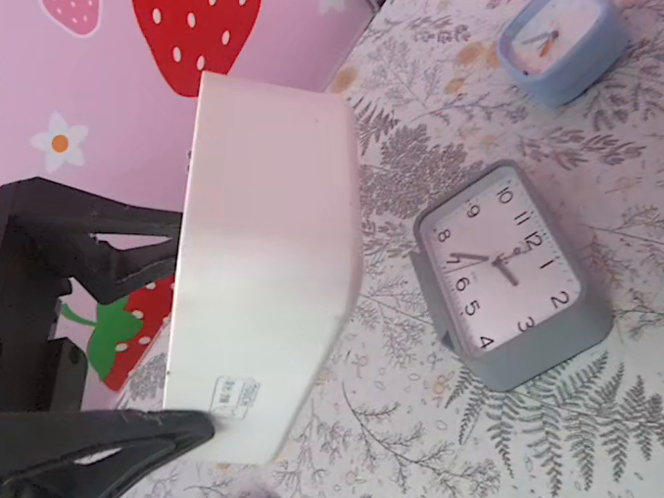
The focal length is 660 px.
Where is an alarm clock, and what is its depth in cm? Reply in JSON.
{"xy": [518, 310], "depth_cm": 45.5}
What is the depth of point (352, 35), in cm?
91.6
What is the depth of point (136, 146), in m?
0.786
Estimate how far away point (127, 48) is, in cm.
75.7
